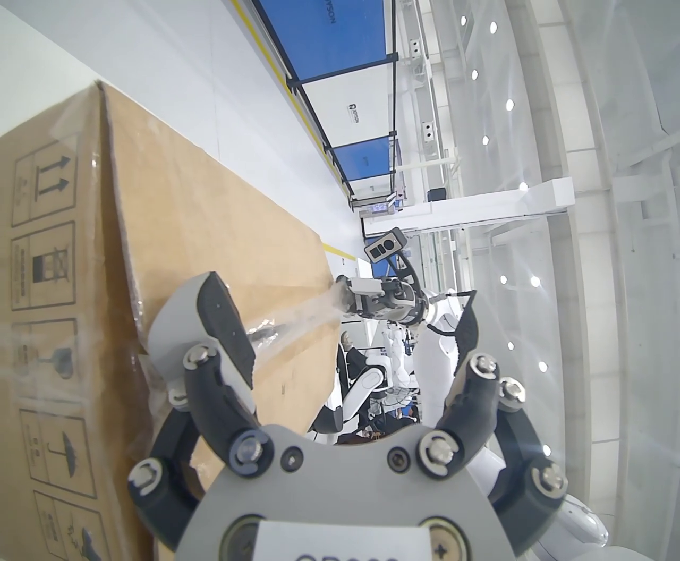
range delta point x=542, y=170 minus point x=150, y=274 (m) = 5.7
point x=583, y=260 depth value (m) = 4.9
depth to point x=175, y=110 (m) = 1.1
sensor-to-point x=549, y=278 distance (m) = 5.8
point x=457, y=102 depth estimate (m) = 6.4
point x=542, y=170 → point x=219, y=245 length (m) = 7.8
